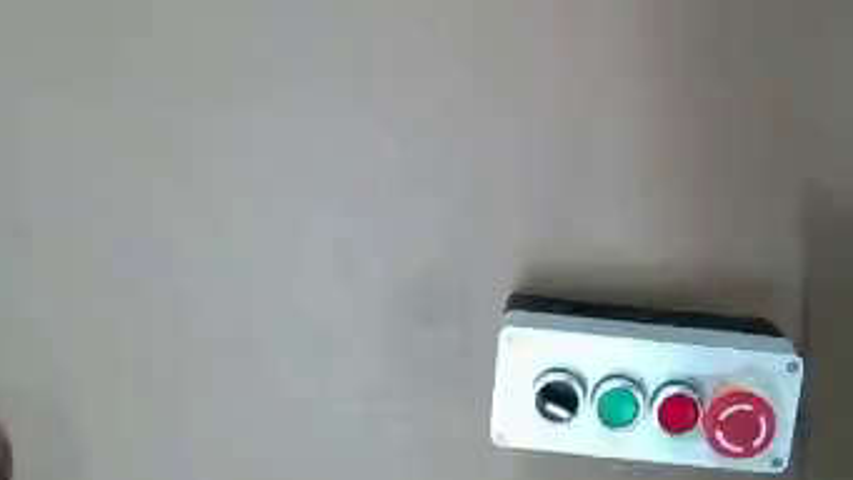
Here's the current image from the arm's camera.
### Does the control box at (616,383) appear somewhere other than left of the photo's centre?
yes

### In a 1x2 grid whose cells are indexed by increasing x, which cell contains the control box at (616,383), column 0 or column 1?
column 1

